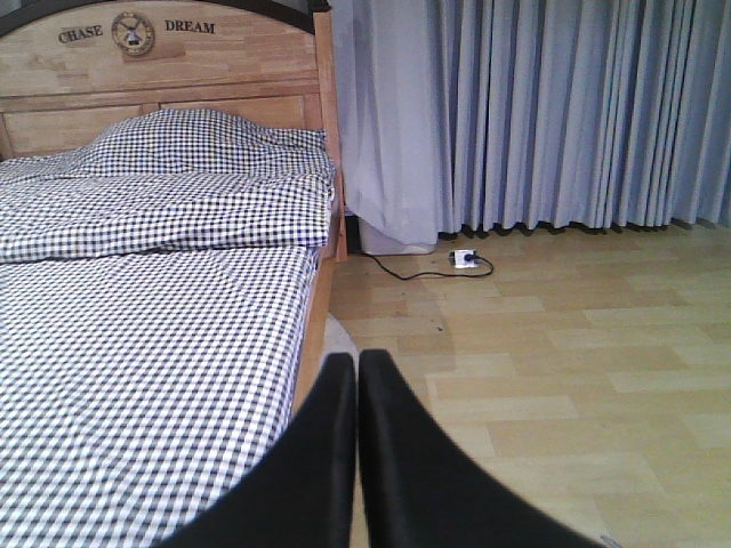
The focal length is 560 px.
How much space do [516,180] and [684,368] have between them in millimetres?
1101

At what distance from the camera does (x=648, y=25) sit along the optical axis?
7.334 ft

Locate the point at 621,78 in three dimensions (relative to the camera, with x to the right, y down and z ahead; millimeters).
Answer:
(1077, -693, 2302)

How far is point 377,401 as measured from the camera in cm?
9.5

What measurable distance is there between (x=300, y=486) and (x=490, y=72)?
2.423 m

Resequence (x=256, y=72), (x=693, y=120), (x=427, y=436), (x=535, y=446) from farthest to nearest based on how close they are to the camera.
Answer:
(x=693, y=120) → (x=256, y=72) → (x=535, y=446) → (x=427, y=436)

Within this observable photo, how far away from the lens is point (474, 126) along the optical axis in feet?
7.929

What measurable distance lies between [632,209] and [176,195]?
1967mm

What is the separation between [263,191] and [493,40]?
1.277 metres

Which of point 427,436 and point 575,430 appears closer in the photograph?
point 427,436

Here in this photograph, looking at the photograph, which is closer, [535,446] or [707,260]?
[535,446]

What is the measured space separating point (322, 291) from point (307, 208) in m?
0.226

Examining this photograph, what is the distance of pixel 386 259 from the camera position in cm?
241.3

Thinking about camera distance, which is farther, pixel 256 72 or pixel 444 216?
pixel 444 216

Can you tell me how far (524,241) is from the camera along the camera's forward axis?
2.518 metres

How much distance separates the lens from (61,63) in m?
2.125

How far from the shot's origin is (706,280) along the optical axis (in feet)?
6.882

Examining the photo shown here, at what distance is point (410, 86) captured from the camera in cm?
225.1

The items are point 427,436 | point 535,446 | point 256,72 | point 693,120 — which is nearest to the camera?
point 427,436

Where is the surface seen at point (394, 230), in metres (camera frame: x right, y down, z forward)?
(0.170, -0.084, 2.350)

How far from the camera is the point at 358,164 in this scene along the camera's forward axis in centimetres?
232.4

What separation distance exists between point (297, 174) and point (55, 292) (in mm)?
801

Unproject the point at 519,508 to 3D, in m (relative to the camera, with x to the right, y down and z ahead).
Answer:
(0.019, 0.030, 0.066)
